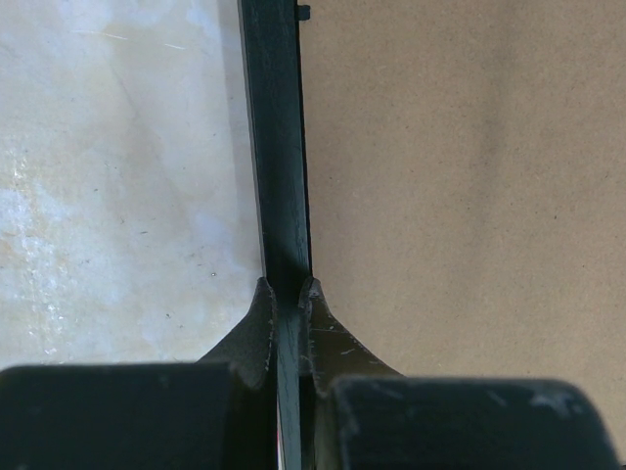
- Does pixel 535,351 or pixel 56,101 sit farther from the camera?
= pixel 535,351
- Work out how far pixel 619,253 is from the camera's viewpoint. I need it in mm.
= 194
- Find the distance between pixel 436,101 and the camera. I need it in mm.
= 154
